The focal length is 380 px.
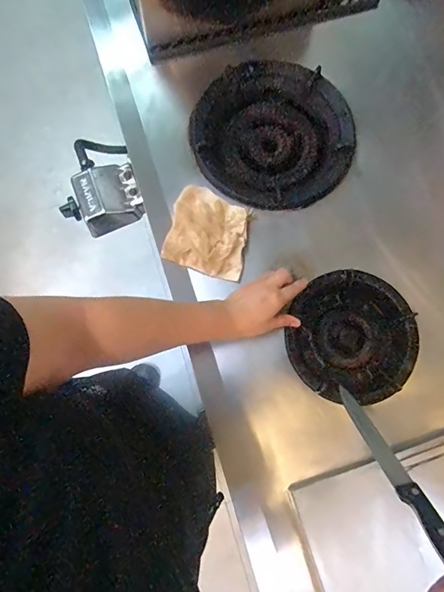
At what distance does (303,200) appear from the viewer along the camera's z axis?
671 mm

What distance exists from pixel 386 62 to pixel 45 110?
141.1 cm

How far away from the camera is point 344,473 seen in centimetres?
57.5

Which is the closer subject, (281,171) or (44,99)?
(281,171)

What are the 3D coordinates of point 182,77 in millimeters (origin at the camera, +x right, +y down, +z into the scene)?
(-79, -438, 771)

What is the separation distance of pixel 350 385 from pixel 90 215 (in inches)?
20.39

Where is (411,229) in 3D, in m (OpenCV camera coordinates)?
(0.354, -0.124, 0.720)

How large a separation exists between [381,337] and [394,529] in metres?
0.275

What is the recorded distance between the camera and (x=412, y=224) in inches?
28.30

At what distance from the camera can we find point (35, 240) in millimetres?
1531

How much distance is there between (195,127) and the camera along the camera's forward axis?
2.229 ft

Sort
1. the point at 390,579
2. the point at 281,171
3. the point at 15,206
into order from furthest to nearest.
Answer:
1. the point at 15,206
2. the point at 281,171
3. the point at 390,579

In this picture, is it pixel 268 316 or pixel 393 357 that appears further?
pixel 393 357

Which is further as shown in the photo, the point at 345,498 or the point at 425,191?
the point at 425,191

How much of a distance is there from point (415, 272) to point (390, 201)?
141mm

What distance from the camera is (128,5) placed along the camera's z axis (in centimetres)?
75.7

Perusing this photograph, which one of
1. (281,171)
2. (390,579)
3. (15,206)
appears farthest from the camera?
(15,206)

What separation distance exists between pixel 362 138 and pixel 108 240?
1039 millimetres

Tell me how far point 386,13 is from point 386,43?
5.8 cm

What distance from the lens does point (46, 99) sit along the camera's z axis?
1626mm

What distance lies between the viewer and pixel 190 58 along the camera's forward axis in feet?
2.421

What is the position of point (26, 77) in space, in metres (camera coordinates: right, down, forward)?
(-0.833, -0.931, 1.642)

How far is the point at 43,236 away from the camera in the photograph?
1531 millimetres
